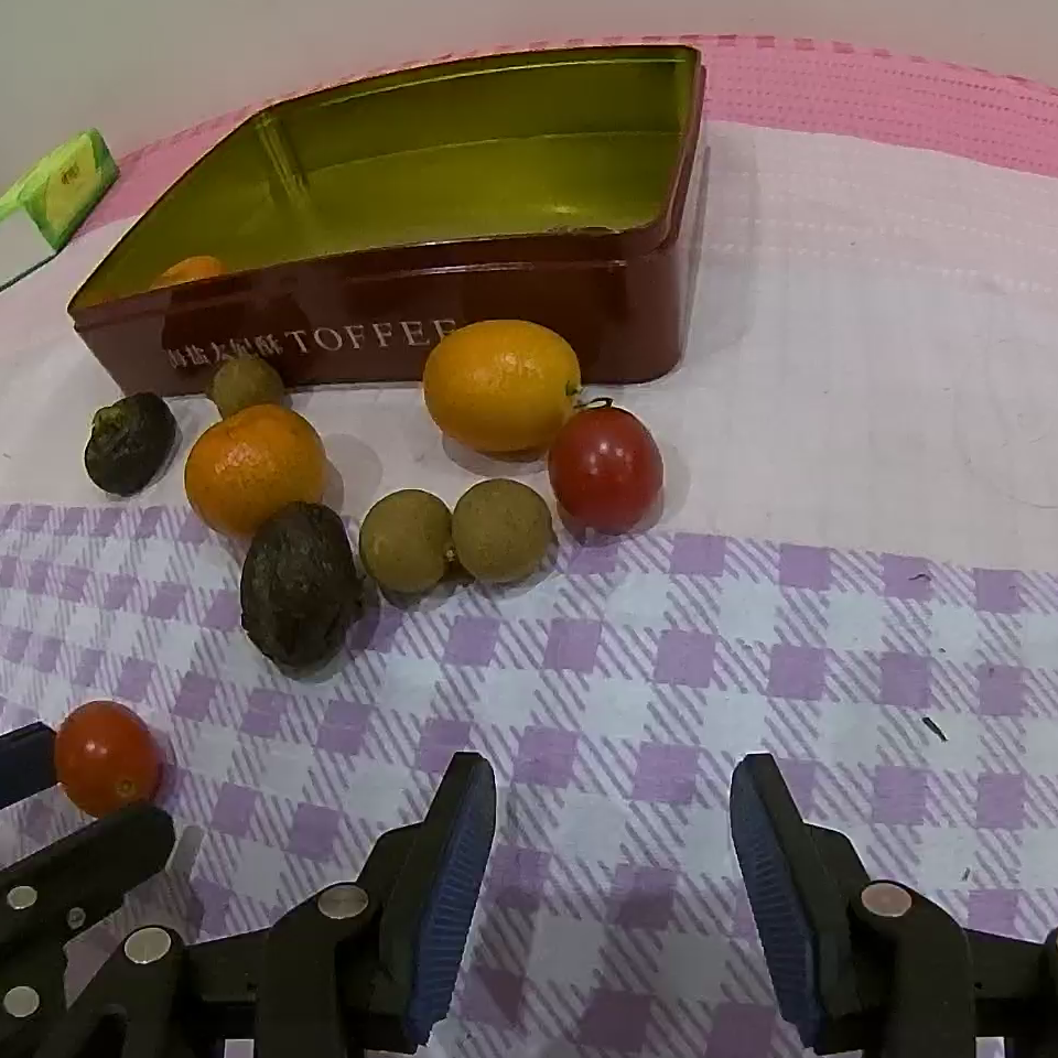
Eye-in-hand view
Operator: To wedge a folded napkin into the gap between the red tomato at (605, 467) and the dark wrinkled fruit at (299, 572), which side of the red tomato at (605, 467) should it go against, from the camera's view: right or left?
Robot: left
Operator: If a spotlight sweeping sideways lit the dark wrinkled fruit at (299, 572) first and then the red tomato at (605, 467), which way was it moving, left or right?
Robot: right
